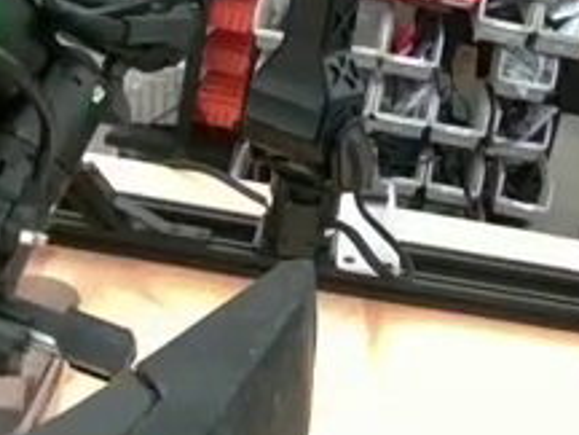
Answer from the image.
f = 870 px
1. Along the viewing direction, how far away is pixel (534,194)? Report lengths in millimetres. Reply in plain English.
From where the picture was taken, pixel (534,194) is about 2372 mm away.
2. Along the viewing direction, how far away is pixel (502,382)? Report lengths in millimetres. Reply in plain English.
From where the picture was taken, pixel (502,382) is about 597 mm away.
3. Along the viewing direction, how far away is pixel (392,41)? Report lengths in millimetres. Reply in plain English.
From where the picture was taken, pixel (392,41) is about 2241 mm away.
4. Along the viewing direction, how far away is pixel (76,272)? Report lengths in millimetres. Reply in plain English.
From where the picture was taken, pixel (76,272) is about 643 mm away.
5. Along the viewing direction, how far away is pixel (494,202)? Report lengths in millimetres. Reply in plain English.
From where the picture was taken, pixel (494,202) is about 2341 mm away.
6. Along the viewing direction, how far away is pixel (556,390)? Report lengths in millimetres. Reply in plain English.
From where the picture was taken, pixel (556,390) is about 595 mm away.
